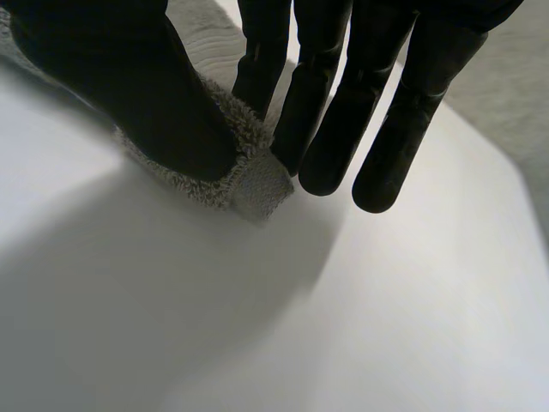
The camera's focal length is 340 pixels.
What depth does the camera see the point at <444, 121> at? 51.5cm
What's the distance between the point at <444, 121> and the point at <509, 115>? 11.7cm
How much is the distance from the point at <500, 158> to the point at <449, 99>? 12.7cm
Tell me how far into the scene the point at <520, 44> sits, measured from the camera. 48.7cm
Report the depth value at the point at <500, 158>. 54.6cm
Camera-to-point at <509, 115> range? 53.5cm
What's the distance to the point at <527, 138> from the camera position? 53.9cm
